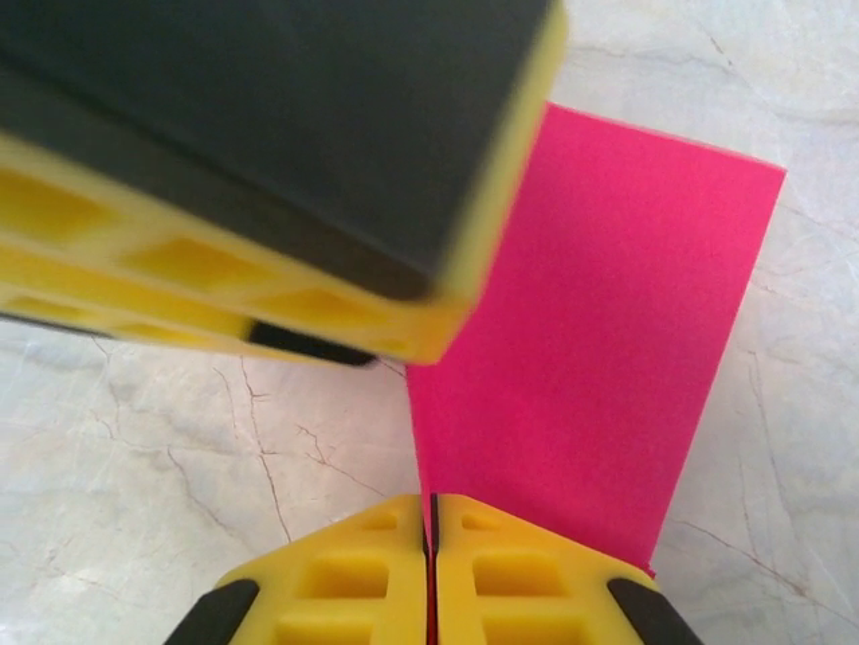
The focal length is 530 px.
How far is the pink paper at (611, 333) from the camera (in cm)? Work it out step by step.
Actual size ≈ 6.4 cm
Endpoints: (486, 290), (714, 370)
Size in pixels = √((714 - 486)² + (370 - 290)²) = 242 px
Depth = focal length × actual size / size in pixels = 530 × 6.4 / 242 = 14.0 cm
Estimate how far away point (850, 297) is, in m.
0.153
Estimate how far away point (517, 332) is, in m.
0.137
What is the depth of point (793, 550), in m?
0.117
